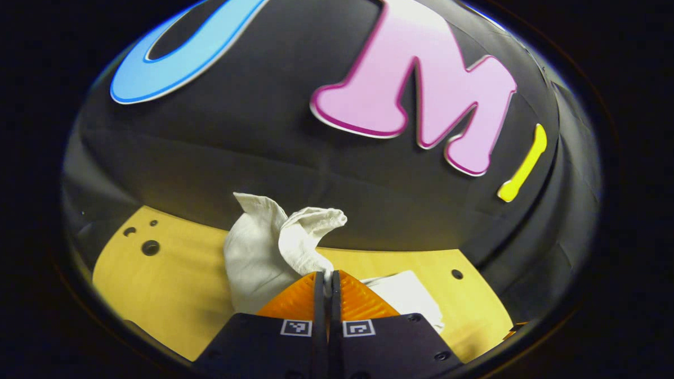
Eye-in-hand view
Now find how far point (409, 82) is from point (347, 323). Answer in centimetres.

About 25.4cm.

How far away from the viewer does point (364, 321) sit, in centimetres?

6.1cm, roughly.

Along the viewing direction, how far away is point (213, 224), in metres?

About 0.324m.

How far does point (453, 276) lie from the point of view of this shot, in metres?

It's roughly 0.416m from the lens.

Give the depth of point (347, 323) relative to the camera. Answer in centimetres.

Close to 6.1cm.

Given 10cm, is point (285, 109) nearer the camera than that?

No

